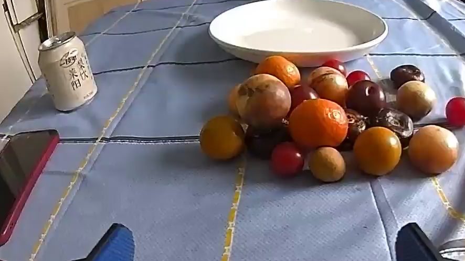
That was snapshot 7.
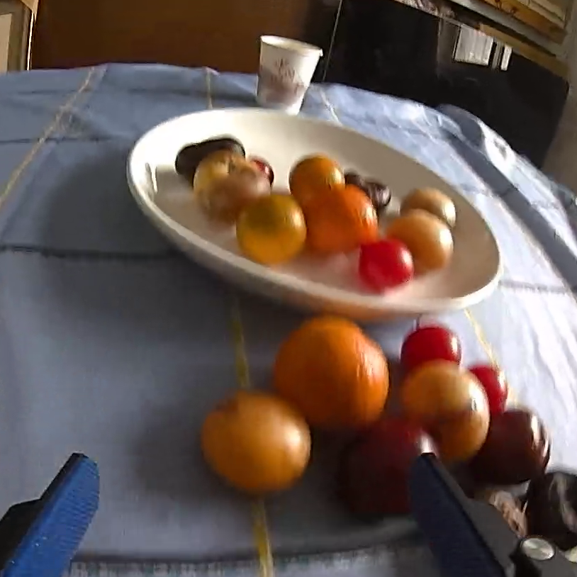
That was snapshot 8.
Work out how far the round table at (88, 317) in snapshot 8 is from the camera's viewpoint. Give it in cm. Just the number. 20
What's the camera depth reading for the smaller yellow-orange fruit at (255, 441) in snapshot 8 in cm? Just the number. 15
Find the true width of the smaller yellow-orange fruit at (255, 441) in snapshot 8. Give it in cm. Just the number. 4
